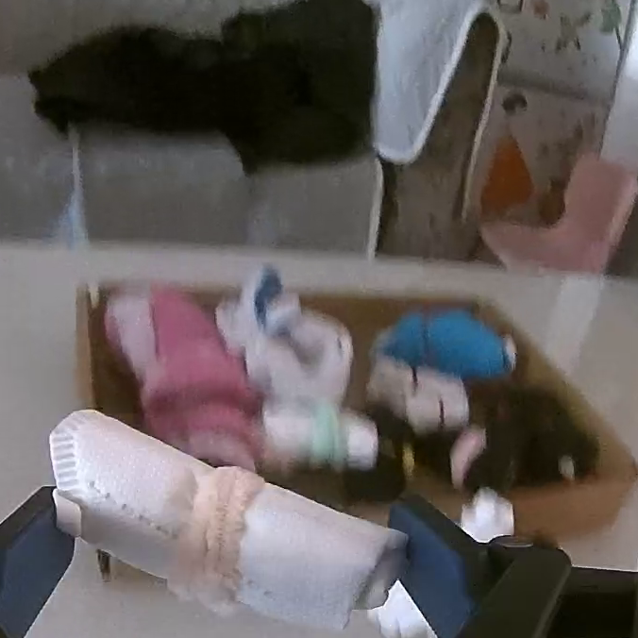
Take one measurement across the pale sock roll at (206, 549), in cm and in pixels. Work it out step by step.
Physical size ~ 2.6 cm
Edges: (188, 595), (237, 472)
Size in pixels = sqrt((237 - 188)**2 + (595 - 472)**2) = 132 px
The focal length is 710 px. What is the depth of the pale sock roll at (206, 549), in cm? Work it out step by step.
Depth = focal length * physical size / size in pixels = 710 * 2.6 / 132 = 14.0 cm
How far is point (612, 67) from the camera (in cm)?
150.2
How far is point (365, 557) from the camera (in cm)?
12.5
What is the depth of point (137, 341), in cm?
42.0
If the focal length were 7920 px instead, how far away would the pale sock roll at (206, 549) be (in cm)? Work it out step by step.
Depth = focal length * physical size / size in pixels = 7920 * 2.6 / 132 = 156.0 cm
